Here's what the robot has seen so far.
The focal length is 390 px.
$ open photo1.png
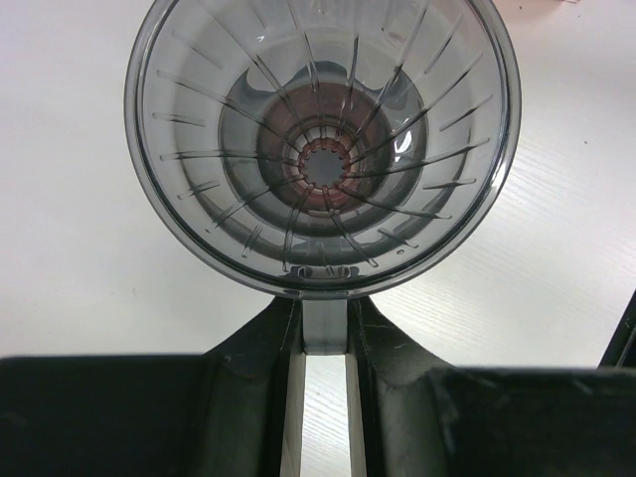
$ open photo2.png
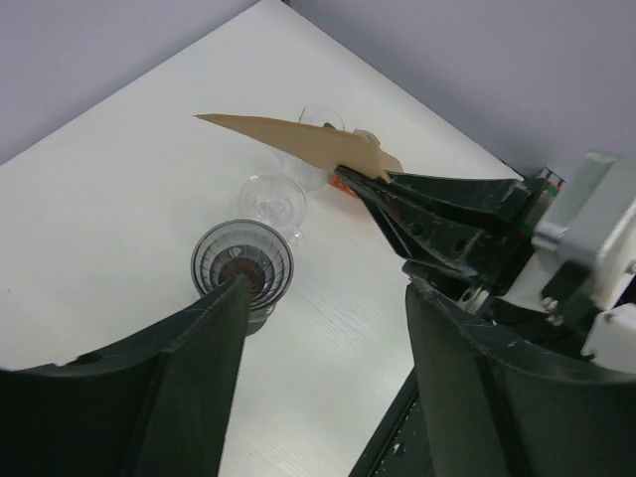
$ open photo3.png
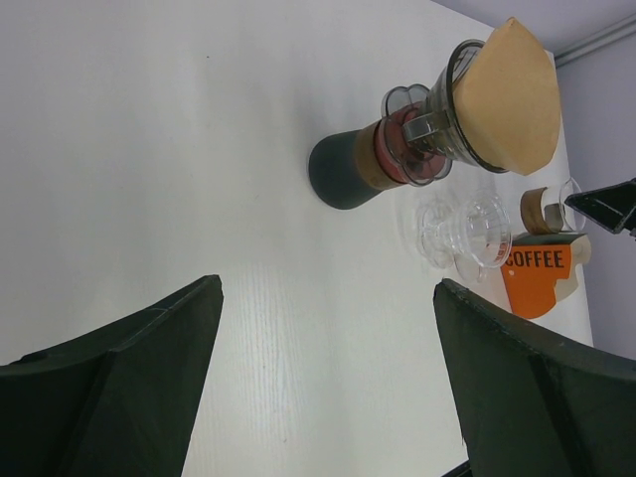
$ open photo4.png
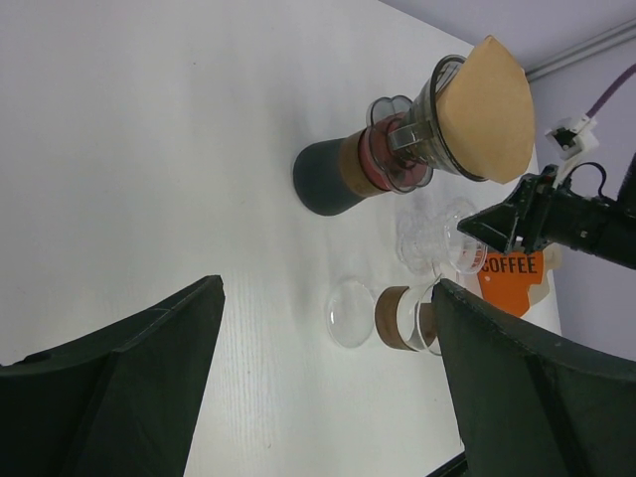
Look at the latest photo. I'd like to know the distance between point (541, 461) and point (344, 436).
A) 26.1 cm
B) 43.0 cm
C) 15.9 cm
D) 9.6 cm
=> B
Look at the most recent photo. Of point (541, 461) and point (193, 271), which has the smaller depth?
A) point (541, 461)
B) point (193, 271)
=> A
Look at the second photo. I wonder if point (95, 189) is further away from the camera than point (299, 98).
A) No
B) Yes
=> A
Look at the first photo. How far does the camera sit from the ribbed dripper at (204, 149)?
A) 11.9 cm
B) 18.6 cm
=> A
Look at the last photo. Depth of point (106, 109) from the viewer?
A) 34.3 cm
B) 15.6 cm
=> A
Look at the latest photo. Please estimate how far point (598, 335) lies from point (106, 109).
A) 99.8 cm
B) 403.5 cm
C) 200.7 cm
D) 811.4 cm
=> A
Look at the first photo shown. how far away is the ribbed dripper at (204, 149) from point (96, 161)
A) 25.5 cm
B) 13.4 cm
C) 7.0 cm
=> A
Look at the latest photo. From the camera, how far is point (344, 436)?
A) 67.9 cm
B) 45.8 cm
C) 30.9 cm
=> B
